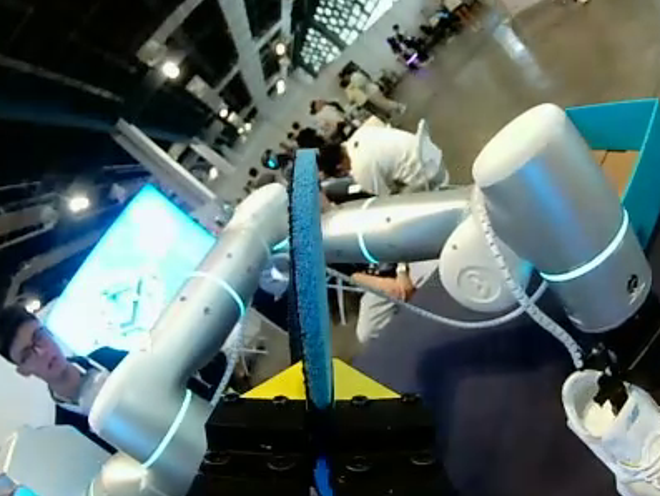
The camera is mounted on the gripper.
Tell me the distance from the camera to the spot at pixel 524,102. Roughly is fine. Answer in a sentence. Relative to the camera, the spot at pixel 524,102 sits at a depth of 2.8 m.
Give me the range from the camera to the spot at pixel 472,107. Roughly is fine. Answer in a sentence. The spot at pixel 472,107 has a depth from the camera of 3.8 m.
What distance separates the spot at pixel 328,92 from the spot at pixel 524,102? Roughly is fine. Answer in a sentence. The 3D distance between the spot at pixel 328,92 and the spot at pixel 524,102 comes to 5.3 m.
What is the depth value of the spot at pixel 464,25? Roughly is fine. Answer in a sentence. The picture puts the spot at pixel 464,25 at a depth of 5.9 m.
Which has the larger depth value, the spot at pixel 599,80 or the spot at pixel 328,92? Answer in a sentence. Measured from the camera, the farther of the spot at pixel 599,80 and the spot at pixel 328,92 is the spot at pixel 328,92.
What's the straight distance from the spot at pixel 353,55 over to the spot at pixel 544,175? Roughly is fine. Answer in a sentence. Measured point to point, the spot at pixel 353,55 and the spot at pixel 544,175 are 8.2 m apart.
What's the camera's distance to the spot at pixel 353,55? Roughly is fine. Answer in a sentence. In this image, the depth of the spot at pixel 353,55 is roughly 7.1 m.
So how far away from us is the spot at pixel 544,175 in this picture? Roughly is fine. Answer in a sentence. Along the camera's viewing axis, the spot at pixel 544,175 is 0.2 m out.
